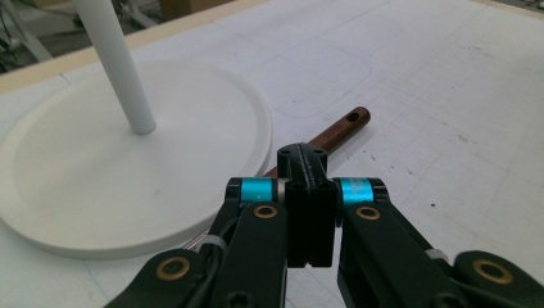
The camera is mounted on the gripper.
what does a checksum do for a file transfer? It lets the receiver check whether the data was changed or corrupted on the way.
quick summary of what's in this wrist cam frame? A black gripper with blue bands is over a white work surface, next to a round white base with an upright post and a brown handle with a hole in its end.
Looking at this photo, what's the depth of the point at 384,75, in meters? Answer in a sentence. Its depth is about 0.315 metres.
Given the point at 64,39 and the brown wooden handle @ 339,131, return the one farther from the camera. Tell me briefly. Looks like the point at 64,39.
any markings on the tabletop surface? Yes, the white surface has faint lines, scuffs and a few small dark specks.
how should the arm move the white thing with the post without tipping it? Grip the post low down near the disc and move it slowly while keeping it upright.
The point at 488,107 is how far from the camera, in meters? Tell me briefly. About 0.283 metres.
